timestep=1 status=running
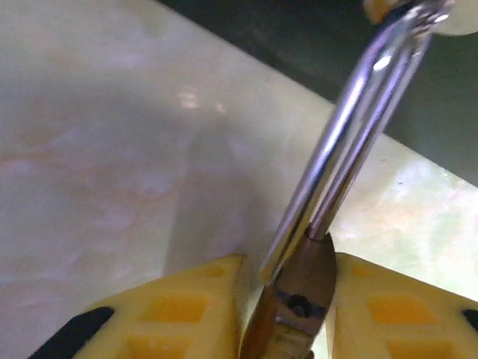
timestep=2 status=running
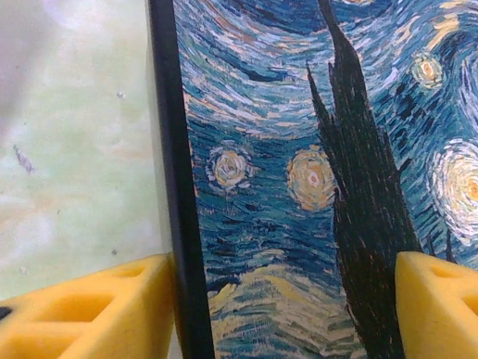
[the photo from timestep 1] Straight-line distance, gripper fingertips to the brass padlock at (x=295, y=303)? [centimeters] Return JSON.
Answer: {"value_cm": 2.6}
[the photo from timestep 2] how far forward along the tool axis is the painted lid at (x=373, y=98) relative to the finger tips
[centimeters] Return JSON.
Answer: {"value_cm": 2.5}
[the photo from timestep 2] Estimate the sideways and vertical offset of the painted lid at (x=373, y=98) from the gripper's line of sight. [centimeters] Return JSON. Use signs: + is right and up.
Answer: {"right_cm": 2.4, "up_cm": 3.2}
